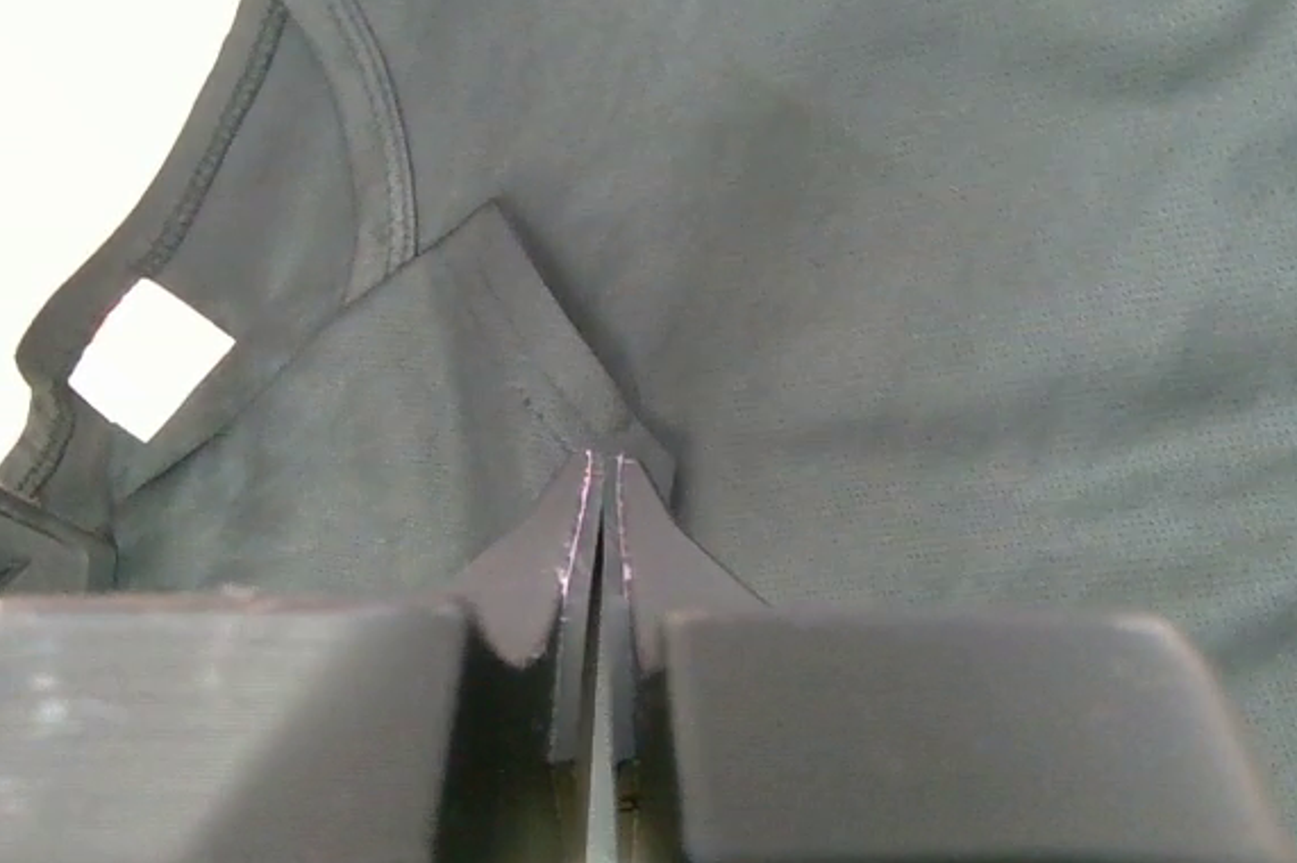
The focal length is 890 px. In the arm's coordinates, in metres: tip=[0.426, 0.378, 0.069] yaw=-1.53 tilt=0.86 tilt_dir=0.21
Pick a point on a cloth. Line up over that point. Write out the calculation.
Cloth: pixel (873, 173)
Where the gripper would land: (643, 448)
Offset right in the image ≈ 0.046 m
Offset up in the image ≈ 0.058 m
Image right, in the arm's axes = (cos(yaw), sin(yaw)) = (cos(-1.53), sin(-1.53)) = (0.041, -0.999)
Image up, in the arm's axes = (-sin(yaw), cos(yaw)) = (0.999, 0.041)
Move = offset right × image right + offset up × image up = 0.046 × (0.041, -0.999) + 0.058 × (0.999, 0.041) = (0.060, -0.044) m
New position = tip + move = (0.426, 0.378) + (0.060, -0.044) = (0.486, 0.334) m
Length of the move = √(0.060² + (-0.044)²) = 0.074 m
Lined up before moving (within 0.02 m)? 0.074 ≥ 0.02, so no
